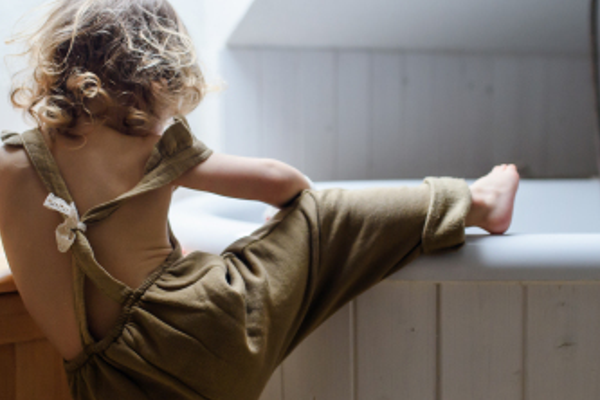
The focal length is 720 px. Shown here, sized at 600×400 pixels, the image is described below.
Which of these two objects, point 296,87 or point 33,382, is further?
point 296,87

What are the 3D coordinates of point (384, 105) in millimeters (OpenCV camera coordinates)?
(217, -243, 1861)

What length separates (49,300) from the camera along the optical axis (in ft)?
2.47

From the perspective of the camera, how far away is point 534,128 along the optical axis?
2007 millimetres

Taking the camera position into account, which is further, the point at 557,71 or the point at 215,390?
the point at 557,71

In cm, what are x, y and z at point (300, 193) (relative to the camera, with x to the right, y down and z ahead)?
(0, -1, 84)

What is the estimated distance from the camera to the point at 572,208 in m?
1.55

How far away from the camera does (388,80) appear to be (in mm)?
1861

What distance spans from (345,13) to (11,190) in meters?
1.11

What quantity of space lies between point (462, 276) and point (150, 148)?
359 mm

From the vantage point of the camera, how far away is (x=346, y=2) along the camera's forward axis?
1.64 metres

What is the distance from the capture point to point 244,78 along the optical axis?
172 centimetres

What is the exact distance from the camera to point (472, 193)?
0.85 meters

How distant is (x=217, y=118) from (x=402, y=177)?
0.52 meters

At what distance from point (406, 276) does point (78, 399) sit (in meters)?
0.37

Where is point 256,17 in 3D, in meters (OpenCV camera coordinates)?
(-0.10, -0.41, 1.62)

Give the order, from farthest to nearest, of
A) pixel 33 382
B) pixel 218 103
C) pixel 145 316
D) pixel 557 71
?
1. pixel 557 71
2. pixel 218 103
3. pixel 33 382
4. pixel 145 316

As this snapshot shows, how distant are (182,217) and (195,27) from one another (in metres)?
0.91

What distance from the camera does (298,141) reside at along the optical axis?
70.1 inches

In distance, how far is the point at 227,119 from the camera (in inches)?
67.3

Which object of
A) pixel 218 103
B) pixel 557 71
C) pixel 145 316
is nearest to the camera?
pixel 145 316

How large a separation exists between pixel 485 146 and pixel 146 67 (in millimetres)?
1404

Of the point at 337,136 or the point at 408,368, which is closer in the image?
the point at 408,368
